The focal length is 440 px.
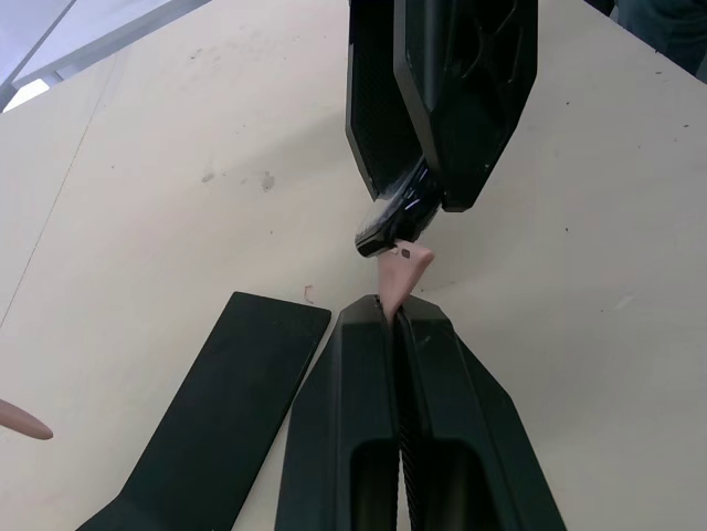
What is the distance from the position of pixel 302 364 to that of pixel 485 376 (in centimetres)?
12.2

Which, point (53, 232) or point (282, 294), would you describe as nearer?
point (282, 294)

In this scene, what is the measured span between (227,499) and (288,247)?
0.390ft

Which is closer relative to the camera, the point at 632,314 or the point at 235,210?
the point at 632,314

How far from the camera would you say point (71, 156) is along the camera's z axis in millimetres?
441

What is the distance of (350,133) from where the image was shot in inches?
4.78

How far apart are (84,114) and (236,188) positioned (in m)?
0.344

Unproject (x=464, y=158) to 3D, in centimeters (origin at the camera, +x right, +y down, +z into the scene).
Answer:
(2.4, -2.3, 9.2)

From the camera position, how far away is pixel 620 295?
5.78 inches

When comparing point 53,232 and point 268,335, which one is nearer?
point 268,335

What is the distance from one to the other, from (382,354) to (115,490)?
171mm

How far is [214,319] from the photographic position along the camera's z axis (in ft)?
0.715

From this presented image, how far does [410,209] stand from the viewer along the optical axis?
3.63 inches

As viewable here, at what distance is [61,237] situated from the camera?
1.130 ft

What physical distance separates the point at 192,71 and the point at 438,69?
1.442 ft

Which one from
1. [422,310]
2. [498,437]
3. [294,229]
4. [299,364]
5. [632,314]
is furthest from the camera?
[294,229]

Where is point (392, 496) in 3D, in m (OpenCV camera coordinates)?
(0.006, 0.033, 0.062)

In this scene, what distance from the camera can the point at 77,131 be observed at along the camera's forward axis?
18.81 inches

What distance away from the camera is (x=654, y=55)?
214 millimetres

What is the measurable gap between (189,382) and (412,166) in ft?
0.497

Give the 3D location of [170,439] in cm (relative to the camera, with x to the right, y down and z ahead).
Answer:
(-7.6, 7.5, 18.5)

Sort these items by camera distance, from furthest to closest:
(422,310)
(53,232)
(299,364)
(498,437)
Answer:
(53,232) → (299,364) → (422,310) → (498,437)

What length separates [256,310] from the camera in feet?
0.690
